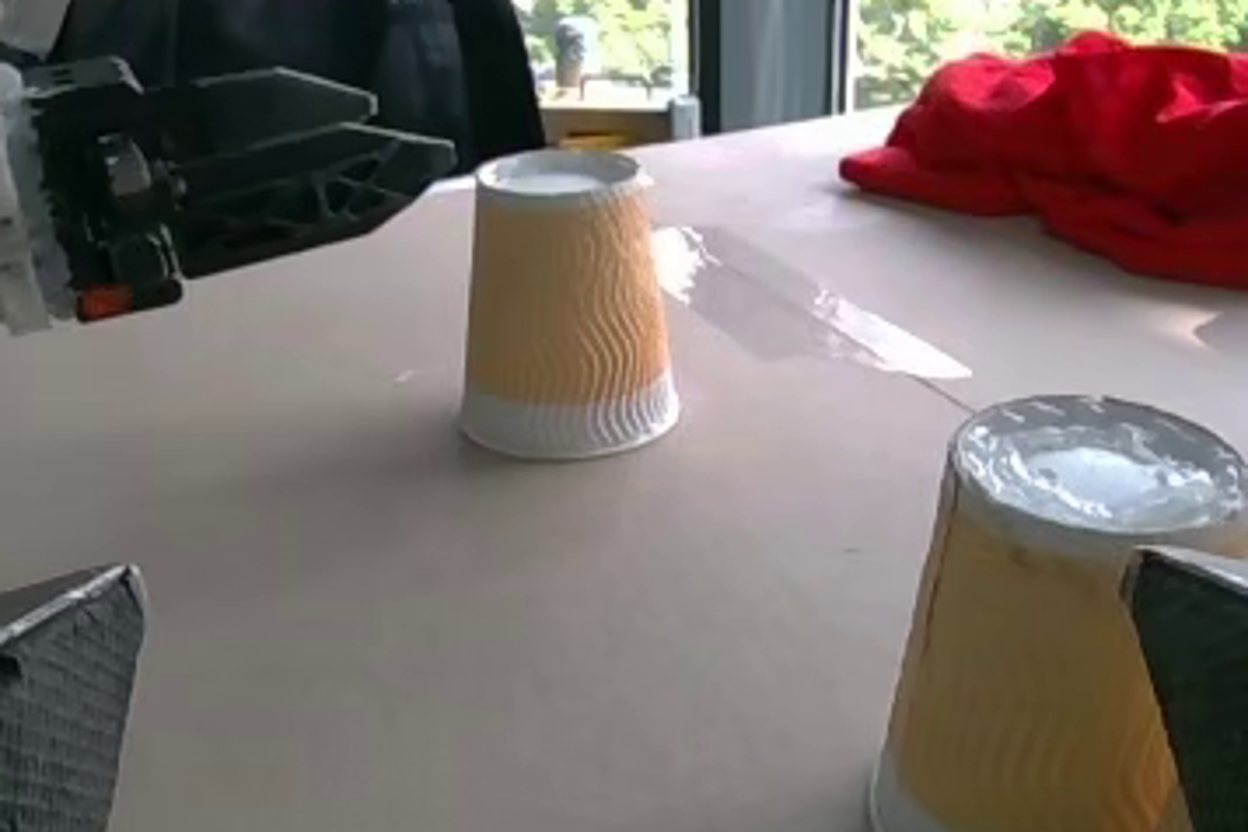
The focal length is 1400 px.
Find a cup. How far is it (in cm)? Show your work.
Pixel: (568, 372)
Edge pixels: (569, 152), (569, 459)
Size in pixels = 459 − 152 = 307 px
True size ≈ 9.7 cm
Distance = focal length × true size / size in pixels = 1400 × 9.7 / 307 = 44.2 cm
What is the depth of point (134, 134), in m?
0.345
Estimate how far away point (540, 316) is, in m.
0.425
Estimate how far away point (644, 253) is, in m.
0.427
